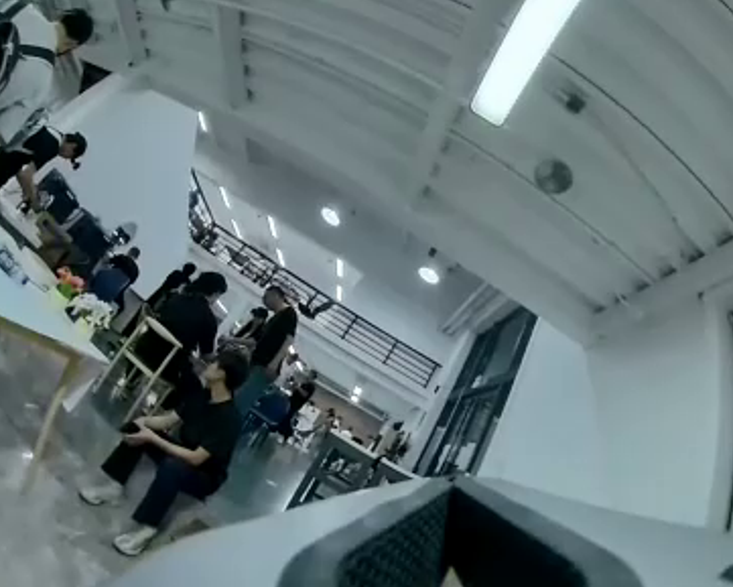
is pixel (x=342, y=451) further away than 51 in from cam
yes
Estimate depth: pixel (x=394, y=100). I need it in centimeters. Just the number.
162.8
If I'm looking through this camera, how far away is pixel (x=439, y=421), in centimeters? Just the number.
427.8
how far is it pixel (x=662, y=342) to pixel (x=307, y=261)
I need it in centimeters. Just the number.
476.1
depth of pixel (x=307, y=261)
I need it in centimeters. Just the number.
511.9
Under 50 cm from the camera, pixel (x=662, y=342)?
no
